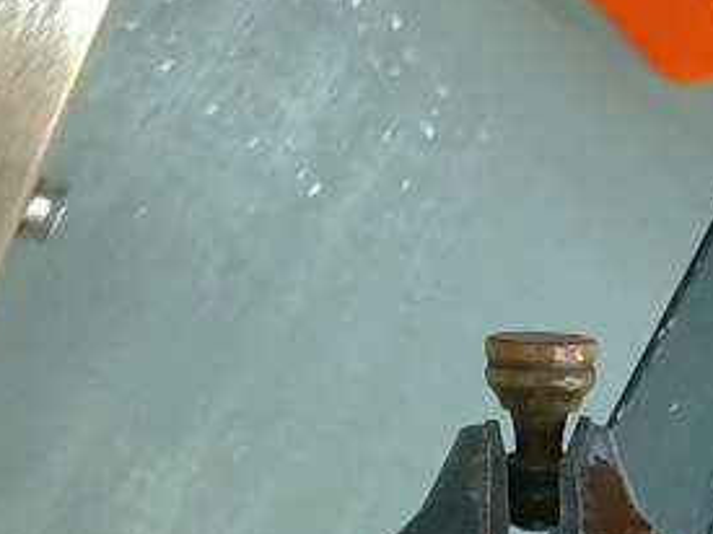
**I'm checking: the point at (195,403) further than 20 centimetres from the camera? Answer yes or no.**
Yes.

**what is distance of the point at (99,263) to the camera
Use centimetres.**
27.8

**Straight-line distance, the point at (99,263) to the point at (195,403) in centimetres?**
4.6

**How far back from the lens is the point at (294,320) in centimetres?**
30.0

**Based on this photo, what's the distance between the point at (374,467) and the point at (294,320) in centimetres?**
5.3

